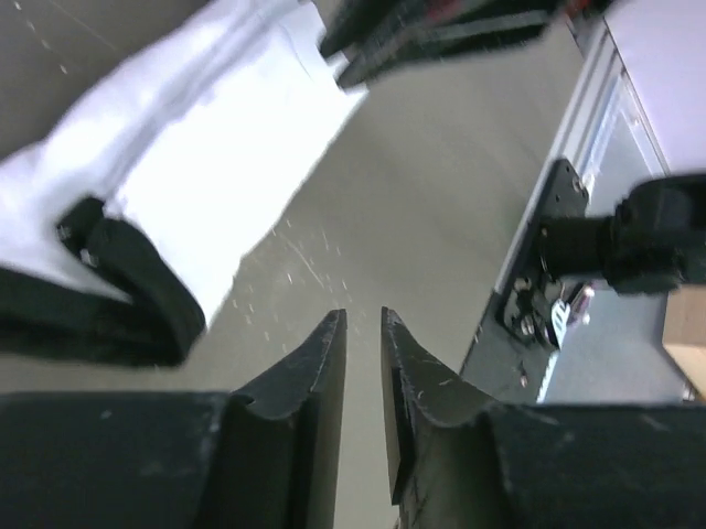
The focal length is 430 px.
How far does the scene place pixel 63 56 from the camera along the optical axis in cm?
19.3

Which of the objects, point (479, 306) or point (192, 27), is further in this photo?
point (479, 306)

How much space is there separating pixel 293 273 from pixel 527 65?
0.336m

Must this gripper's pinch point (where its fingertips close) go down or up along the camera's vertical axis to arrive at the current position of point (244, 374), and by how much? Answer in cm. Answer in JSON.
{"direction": "down", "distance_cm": 4.3}

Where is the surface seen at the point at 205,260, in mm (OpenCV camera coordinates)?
(-78, -2, 218)

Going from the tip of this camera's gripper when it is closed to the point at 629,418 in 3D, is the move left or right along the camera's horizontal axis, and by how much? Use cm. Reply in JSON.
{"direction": "right", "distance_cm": 2.0}

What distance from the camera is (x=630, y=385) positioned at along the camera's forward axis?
555 millimetres

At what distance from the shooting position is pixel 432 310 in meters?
0.341

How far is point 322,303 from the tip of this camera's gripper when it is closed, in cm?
13.1

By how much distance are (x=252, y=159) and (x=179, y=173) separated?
0.039 metres

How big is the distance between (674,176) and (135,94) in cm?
36.9

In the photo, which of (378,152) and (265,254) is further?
(378,152)

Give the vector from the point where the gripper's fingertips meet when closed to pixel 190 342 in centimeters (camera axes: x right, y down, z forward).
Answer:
(-7.7, 1.6, 4.4)

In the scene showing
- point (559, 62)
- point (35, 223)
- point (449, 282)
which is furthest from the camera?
point (559, 62)

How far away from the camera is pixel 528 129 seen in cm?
42.8

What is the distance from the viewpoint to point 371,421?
30.2 centimetres

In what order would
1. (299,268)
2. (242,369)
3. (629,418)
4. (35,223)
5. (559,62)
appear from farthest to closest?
(559,62)
(299,268)
(242,369)
(35,223)
(629,418)

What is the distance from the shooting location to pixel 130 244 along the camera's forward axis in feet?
0.579

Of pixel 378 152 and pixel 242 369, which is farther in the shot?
pixel 378 152

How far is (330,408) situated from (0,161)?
18.8cm

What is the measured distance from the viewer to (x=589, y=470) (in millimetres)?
30

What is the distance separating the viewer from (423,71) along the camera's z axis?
13.25 inches

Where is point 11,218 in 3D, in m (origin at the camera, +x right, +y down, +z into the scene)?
(-0.135, -0.018, 0.166)

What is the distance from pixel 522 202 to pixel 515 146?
0.178 feet

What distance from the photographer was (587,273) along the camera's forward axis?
0.387 m

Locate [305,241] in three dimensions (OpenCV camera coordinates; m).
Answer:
(-0.034, -0.015, 0.270)

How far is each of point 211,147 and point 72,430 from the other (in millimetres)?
197
